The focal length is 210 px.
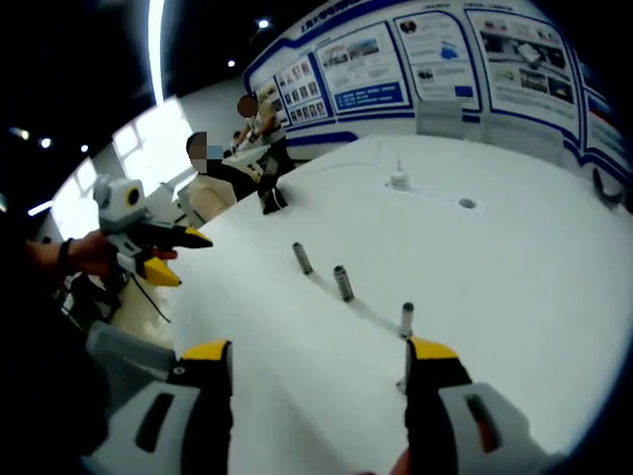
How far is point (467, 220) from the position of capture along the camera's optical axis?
1.023ft

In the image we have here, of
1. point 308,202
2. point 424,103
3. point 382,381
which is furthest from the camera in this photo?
point 424,103

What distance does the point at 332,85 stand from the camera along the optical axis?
2135 mm

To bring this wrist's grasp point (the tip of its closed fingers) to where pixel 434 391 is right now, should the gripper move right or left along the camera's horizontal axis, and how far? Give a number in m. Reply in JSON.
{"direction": "right", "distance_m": 0.037}

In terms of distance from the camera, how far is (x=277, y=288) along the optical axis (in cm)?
32.6

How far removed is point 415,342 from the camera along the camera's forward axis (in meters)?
0.09

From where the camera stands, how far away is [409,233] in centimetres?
33.5

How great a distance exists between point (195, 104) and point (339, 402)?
493.6 centimetres

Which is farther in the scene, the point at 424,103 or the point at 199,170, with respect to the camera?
the point at 424,103

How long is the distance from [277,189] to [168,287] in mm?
471

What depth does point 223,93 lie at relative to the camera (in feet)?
10.68

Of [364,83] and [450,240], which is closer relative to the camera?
[450,240]

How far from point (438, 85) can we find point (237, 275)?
86.16 inches

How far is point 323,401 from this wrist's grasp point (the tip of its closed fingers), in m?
0.11

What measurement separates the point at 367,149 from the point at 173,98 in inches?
176.87

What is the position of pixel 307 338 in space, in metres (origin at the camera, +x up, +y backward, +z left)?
(-0.117, -0.240, 0.016)

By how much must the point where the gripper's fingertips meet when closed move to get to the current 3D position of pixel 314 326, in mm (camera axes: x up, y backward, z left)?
(-42, -128, 12)

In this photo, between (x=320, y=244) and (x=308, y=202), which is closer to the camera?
(x=320, y=244)

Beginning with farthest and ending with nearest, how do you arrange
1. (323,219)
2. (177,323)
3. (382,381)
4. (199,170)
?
(199,170), (323,219), (177,323), (382,381)

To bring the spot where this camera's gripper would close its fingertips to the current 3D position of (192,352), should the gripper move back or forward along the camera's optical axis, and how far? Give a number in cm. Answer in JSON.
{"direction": "back", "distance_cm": 4.7}

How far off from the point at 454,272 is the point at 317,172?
596 millimetres

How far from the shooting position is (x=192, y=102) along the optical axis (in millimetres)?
2937

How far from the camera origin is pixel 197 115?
3.13 metres

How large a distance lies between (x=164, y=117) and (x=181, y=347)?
4.67 metres

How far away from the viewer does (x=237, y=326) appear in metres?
0.28

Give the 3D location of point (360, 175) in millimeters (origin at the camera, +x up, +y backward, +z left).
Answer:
(208, -588, -121)

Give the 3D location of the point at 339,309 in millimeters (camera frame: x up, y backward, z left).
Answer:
(-84, -264, -26)
